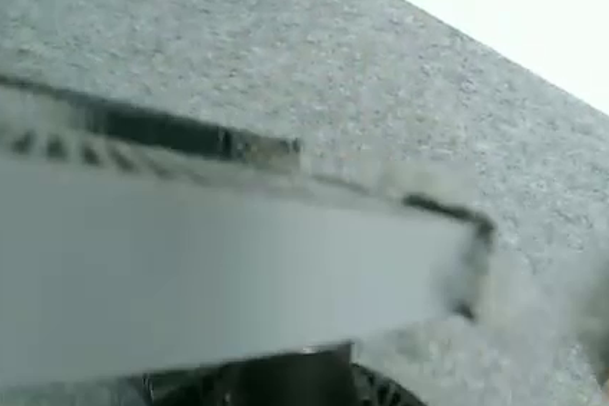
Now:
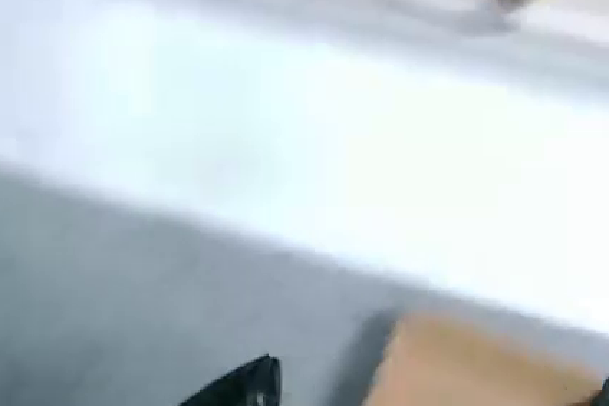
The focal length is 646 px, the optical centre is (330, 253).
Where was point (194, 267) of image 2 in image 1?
[479, 88]
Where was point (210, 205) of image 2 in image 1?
[519, 31]
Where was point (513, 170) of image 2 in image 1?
out of view
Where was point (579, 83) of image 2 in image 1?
out of view
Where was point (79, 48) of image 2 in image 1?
out of view
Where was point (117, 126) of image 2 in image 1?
out of view
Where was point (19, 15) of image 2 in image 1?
out of view
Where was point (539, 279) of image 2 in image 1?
out of view
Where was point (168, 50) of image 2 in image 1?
out of view
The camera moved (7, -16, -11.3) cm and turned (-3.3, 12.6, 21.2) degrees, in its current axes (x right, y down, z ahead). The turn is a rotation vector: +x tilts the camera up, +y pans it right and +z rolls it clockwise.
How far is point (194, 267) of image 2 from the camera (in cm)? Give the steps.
Same point in image 1: (479, 88)
Lens distortion: small
Without the rotation = (479, 88) rotated by (3.3, -12.6, -21.2) degrees = (263, 34)
Shift in y = 34 − 267 = -233 px
Pixels from centre = 34 − 253 = -219 px
Depth = (focal length × move down − pixels from centre × move ahead) ÷ shift = (646 × (-16) − (-219) × (-11.3)) ÷ (-233) = (-10336 − 2474.7) ÷ (-233) = -12810.7 ÷ (-233) = 55.0 cm
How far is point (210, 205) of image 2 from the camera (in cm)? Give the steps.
Same point in image 1: (519, 31)
Lens distortion: small
Without the rotation = (519, 31) rotated by (3.3, -12.6, -21.2) degrees = (279, -33)
Shift in y = -33 − 205 = -238 px
Pixels from centre = -33 − 253 = -286 px
Depth = (focal length × move down − pixels from centre × move ahead) ÷ shift = (646 × (-16) − (-286) × (-11.3)) ÷ (-238) = (-10336 − 3231.8) ÷ (-238) = -13567.8 ÷ (-238) = 57.0 cm
